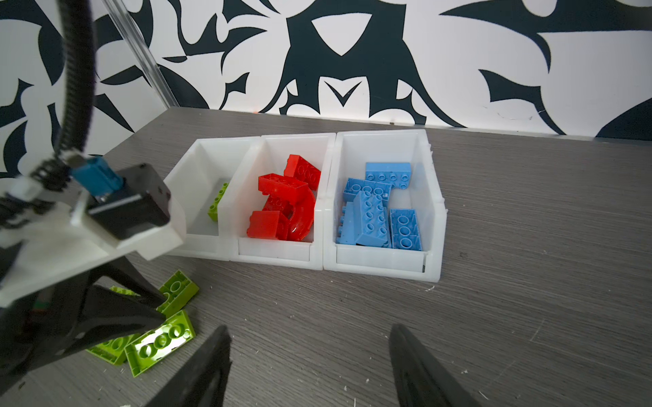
Q1. If a robot asked for the item further left, in the camera's view, chose wrongly, which did it take, the lime green lego @ x=160, y=343 or the red legos @ x=285, y=201?
A1. The red legos.

Q2. After a vertical flip of this frame, where would the containers @ x=434, y=211 appear: right or left?
A2. Right.

Q3. Was the camera aimed too far left to have the containers @ x=434, y=211 centred?
A3. Yes.

Q4. Someone behind the camera has a finger on the red legos @ x=285, y=201. Should I tell them to slide it right or left to reach the lime green lego @ x=160, y=343?
A4. Left.

